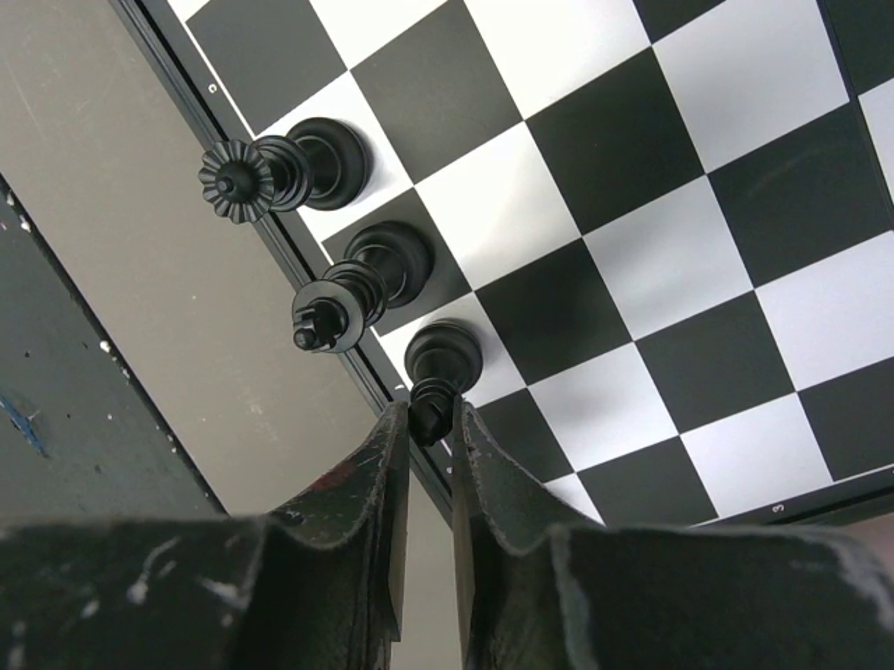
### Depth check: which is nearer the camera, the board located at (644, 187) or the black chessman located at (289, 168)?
That's the black chessman.

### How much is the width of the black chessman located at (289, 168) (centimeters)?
1.7 cm

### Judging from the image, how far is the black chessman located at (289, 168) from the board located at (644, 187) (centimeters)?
Estimated: 9.2 cm.

